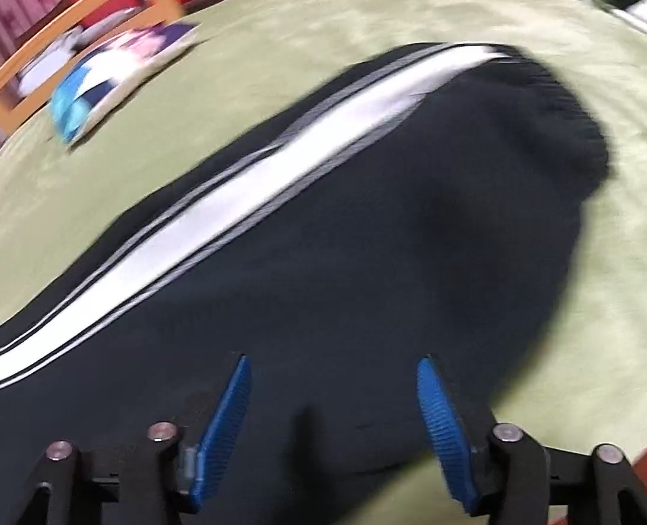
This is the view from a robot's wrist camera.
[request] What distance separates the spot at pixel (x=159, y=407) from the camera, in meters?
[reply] About 0.202 meters from the camera.
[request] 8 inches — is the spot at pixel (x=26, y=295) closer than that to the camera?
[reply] Nope
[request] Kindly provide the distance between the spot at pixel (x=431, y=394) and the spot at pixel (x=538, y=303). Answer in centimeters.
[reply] Somewhere around 10.9 centimeters.
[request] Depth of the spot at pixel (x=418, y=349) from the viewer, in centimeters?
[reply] Estimated at 17.8 centimeters.
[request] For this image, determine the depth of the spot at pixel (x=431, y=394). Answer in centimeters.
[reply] About 10.1 centimeters from the camera.
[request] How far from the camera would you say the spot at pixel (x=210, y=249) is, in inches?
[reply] The spot at pixel (x=210, y=249) sits about 9.7 inches away.
